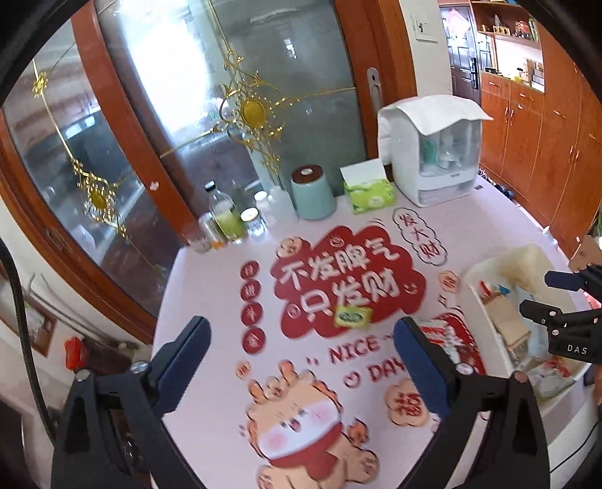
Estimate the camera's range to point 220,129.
About 53.7 cm.
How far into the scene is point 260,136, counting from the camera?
57.1 cm.
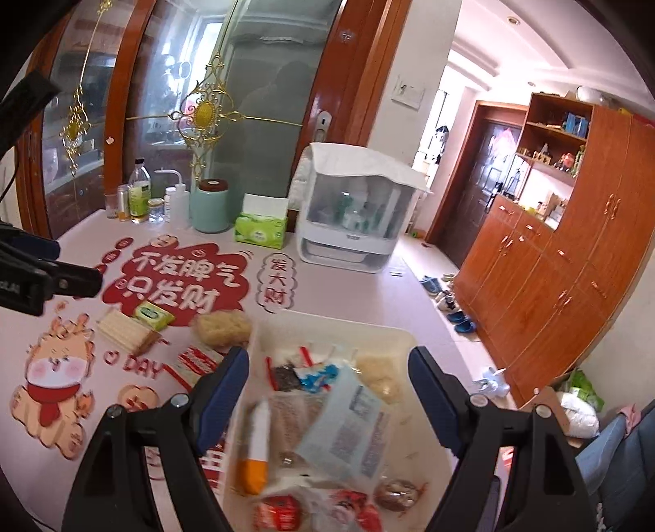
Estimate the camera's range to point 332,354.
About 39.9 cm.
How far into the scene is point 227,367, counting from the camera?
9.5 cm.
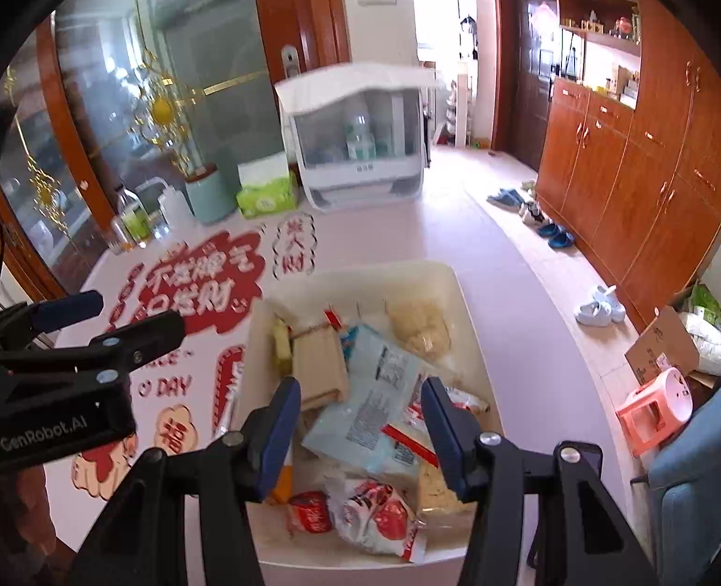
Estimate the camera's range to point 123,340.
About 7.8 cm.
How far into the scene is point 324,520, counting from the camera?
20.7 cm.
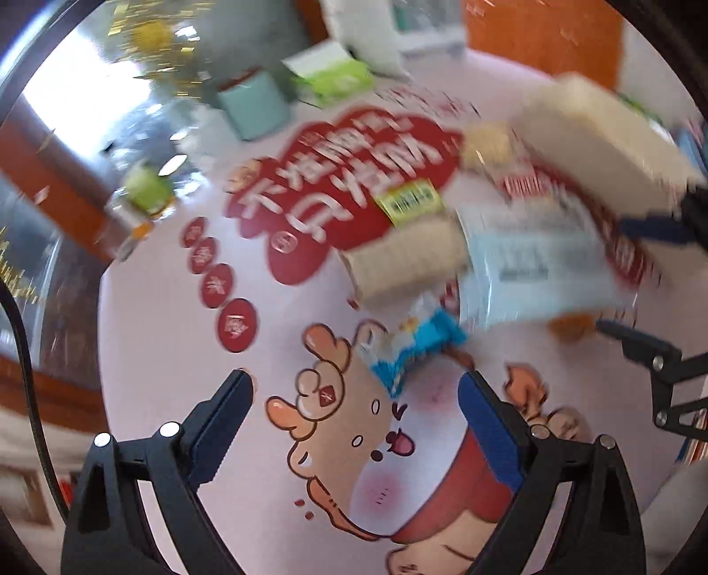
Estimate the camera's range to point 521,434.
About 6.6 cm.
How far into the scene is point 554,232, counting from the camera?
18.3 cm.
